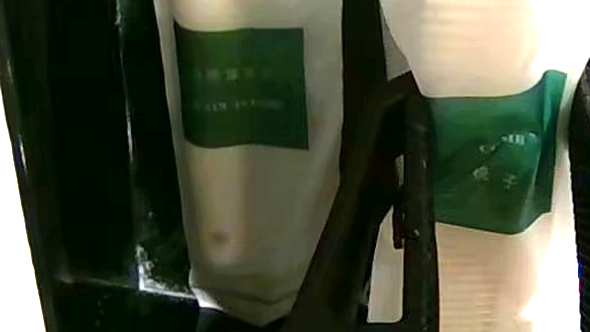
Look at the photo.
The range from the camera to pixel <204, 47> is 152mm.
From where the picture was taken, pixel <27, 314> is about 236mm away.
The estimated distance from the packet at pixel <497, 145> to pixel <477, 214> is 13mm.
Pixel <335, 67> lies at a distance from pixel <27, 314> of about 133mm.
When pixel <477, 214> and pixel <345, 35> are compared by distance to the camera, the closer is pixel <477, 214>.
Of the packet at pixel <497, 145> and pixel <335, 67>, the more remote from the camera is pixel <335, 67>.
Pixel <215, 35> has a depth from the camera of 151mm.
